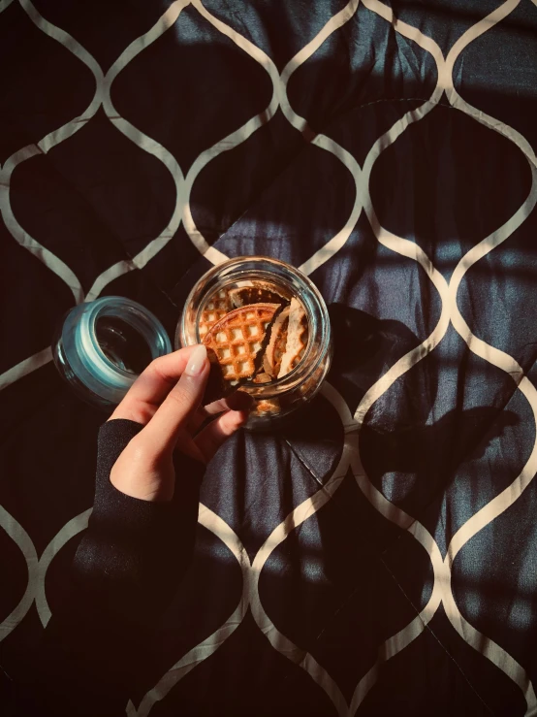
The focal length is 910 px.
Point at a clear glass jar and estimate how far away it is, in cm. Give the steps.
Position in the image: (289, 287)
Opposite edges: (229, 260), (306, 402)
Size in the image = sqrt((306 - 229)^2 + (402 - 260)^2) = 162 px
Actual size: about 12.4 cm
Depth = focal length * actual size / size in the image = 910 * 12.4 / 162 = 69.7 cm
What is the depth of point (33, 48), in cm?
80.7
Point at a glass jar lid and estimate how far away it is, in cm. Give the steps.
Position in the image: (109, 346)
Opposite edges: (62, 375), (155, 316)
Size in the image = sqrt((155 - 62)^2 + (375 - 316)^2) = 110 px
Actual size: about 9.2 cm
Depth = focal length * actual size / size in the image = 910 * 9.2 / 110 = 76.1 cm
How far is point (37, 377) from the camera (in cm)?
77.8
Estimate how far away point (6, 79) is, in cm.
80.6
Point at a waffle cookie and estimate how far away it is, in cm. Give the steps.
Position in the image: (239, 340)
Opposite edges: (222, 374), (260, 304)
Size in the image = sqrt((260 - 222)^2 + (374 - 304)^2) = 80 px
Actual size: about 6.0 cm
Depth = focal length * actual size / size in the image = 910 * 6.0 / 80 = 68.2 cm
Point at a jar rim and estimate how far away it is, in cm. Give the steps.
Position in the image: (303, 298)
Opposite edges: (203, 275), (323, 356)
Size in the image = sqrt((323 - 203)^2 + (356 - 275)^2) = 145 px
Actual size: about 10.9 cm
Depth = focal length * actual size / size in the image = 910 * 10.9 / 145 = 68.4 cm
